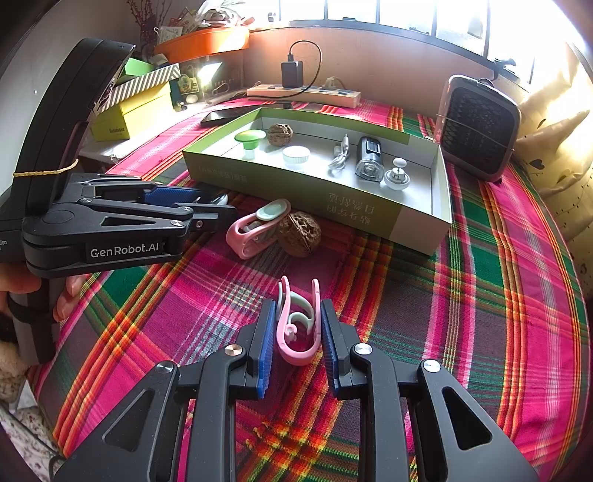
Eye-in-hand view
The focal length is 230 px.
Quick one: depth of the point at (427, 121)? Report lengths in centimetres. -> 38.3 centimetres
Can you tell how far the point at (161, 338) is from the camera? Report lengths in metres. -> 0.116 metres
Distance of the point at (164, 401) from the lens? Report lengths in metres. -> 0.048 metres
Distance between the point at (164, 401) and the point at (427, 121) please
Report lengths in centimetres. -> 57.3 centimetres
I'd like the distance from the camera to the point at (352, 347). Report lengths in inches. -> 3.1 inches
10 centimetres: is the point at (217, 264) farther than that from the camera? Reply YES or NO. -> YES
